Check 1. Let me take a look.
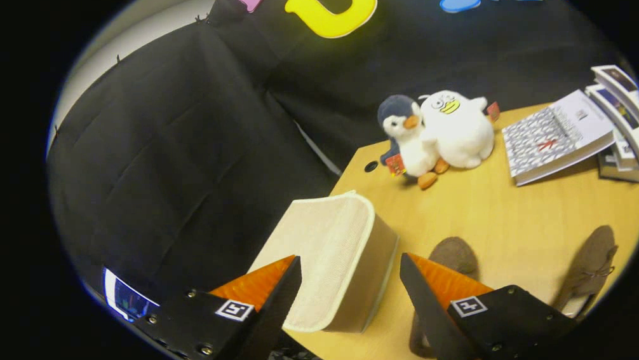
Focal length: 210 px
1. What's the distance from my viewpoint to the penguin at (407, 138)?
The depth is 40.8cm.
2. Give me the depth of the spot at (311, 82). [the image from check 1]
Approximately 77.0cm.
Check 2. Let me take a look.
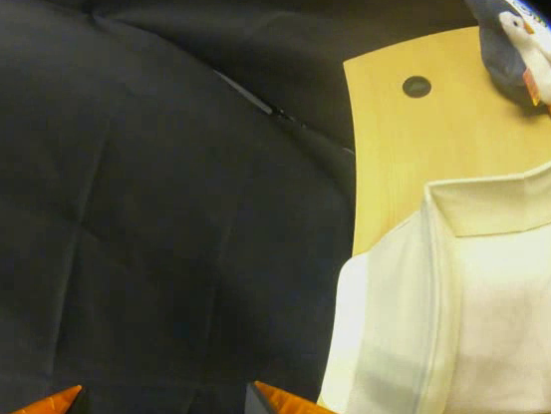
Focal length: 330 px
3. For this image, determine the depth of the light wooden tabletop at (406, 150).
About 51.4cm.
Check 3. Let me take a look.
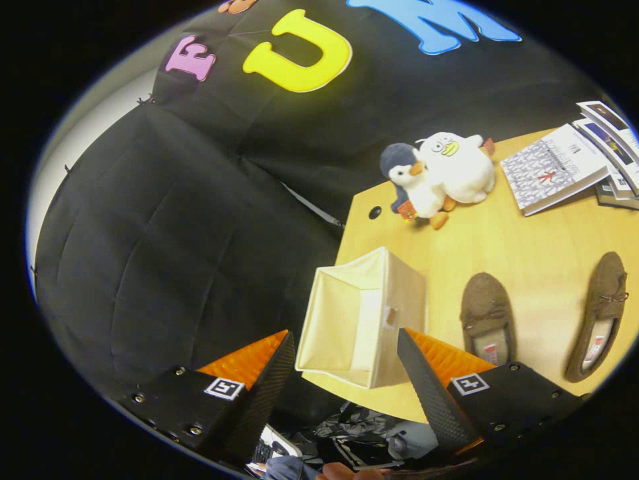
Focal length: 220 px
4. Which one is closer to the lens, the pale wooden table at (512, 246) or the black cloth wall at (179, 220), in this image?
The pale wooden table is closer.
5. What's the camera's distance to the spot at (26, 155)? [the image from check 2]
47.3cm from the camera.
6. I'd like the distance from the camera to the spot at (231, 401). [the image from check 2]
The depth is 70.5cm.
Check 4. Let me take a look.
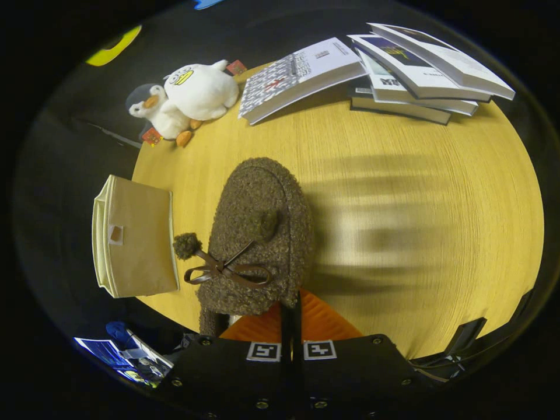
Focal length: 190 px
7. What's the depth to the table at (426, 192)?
Around 19.8cm.
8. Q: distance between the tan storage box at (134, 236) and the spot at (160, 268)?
Around 9.7cm, point to point.
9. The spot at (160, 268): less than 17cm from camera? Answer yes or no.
no
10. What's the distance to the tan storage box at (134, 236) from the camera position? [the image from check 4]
Maybe 30.1cm.
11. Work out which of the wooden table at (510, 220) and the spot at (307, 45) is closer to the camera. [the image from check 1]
The wooden table at (510, 220) is closest.
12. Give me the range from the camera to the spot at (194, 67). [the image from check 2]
74.9cm.
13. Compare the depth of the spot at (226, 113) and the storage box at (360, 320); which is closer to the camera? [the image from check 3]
The storage box at (360, 320).
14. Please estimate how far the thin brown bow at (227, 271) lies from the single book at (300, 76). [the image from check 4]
About 31.7cm apart.
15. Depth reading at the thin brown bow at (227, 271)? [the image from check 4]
Looks like 11.8cm.
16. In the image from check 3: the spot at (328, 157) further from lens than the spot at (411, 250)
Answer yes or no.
yes
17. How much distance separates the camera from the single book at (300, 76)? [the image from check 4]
Roughly 22.9cm.
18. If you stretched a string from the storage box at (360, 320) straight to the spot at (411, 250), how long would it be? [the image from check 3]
Around 23.9cm, point to point.
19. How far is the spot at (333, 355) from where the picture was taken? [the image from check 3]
41.3cm from the camera.
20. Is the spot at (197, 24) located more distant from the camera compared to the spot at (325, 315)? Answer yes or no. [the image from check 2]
no
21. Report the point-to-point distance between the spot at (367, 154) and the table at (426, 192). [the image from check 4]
Around 10.3cm.
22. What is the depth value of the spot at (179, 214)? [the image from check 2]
Roughly 67.9cm from the viewpoint.
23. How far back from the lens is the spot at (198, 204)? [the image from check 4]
It's 37.0cm away.
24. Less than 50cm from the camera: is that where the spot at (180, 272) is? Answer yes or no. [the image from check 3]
no
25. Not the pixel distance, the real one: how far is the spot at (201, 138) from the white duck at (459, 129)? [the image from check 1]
approx 98.0cm
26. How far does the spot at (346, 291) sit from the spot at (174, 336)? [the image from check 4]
They're about 134.4cm apart.
